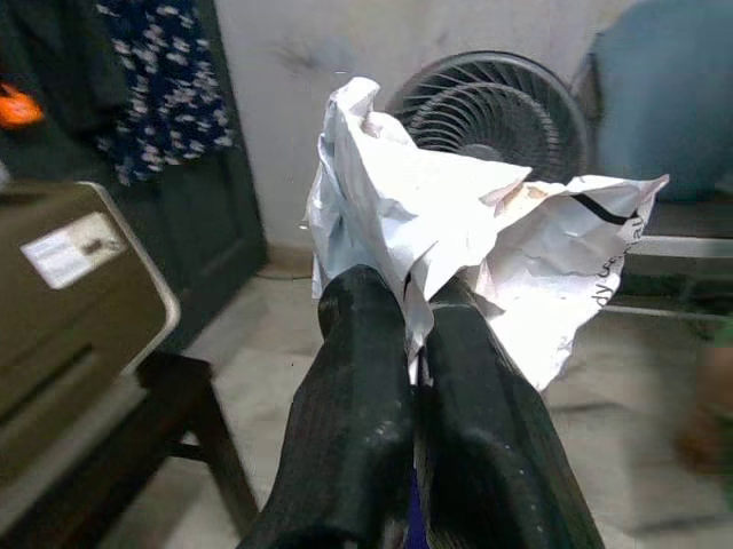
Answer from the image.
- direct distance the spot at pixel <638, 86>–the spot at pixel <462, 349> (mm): 1240
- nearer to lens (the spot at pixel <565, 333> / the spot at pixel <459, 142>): spot at pixel <565, 333>
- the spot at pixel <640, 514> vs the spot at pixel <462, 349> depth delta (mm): 793
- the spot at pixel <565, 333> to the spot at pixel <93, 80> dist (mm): 1052
